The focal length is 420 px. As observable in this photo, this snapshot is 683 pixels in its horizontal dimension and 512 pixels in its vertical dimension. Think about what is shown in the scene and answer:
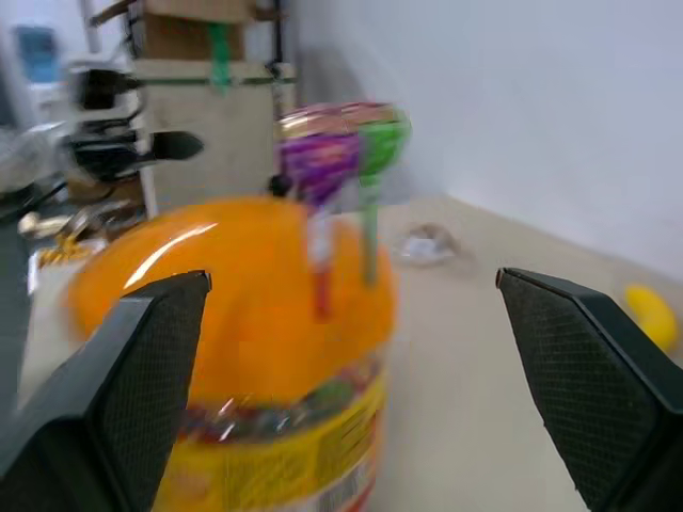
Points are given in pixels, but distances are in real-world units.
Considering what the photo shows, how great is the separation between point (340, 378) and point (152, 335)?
10.0 cm

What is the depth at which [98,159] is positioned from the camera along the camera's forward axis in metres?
0.351

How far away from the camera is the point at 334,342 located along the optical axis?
0.155m

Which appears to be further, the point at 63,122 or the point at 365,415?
the point at 63,122

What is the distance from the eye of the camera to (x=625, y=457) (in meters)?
0.061

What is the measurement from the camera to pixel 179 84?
0.947m

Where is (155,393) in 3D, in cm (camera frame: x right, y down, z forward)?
(-3.1, 2.4, 7.1)

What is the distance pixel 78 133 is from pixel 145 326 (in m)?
0.352

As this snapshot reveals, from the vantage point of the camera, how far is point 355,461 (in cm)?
18.1

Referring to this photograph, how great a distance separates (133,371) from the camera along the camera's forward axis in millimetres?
65

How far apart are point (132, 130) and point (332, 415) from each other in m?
0.322

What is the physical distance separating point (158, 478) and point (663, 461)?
7.9cm

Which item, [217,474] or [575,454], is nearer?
[575,454]

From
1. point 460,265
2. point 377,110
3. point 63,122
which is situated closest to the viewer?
point 377,110

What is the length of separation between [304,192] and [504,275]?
65 millimetres

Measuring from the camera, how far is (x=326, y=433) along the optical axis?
0.538ft

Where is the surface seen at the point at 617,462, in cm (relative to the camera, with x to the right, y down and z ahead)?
(4.3, 3.1, 6.3)

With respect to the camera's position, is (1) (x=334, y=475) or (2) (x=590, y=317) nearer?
(2) (x=590, y=317)

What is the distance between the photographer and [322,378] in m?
0.156

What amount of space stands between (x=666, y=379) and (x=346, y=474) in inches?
5.84

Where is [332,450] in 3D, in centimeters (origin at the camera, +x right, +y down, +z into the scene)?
(-0.1, 7.9, 16.9)

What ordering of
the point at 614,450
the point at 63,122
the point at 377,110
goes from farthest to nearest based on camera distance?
the point at 63,122
the point at 377,110
the point at 614,450

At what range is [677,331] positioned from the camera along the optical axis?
17.16 inches
